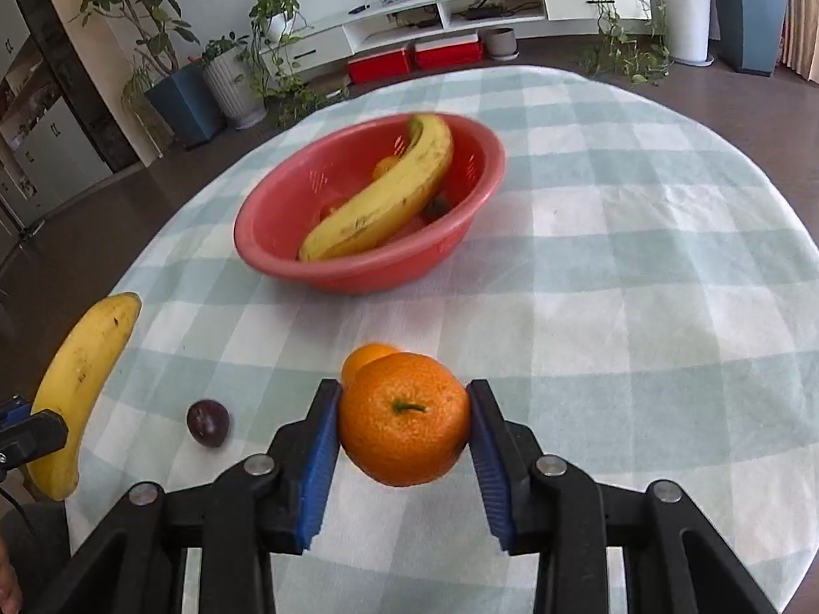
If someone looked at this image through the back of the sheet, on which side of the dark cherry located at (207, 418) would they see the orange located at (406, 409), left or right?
left

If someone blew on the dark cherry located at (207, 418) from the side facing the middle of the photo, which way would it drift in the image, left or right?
left

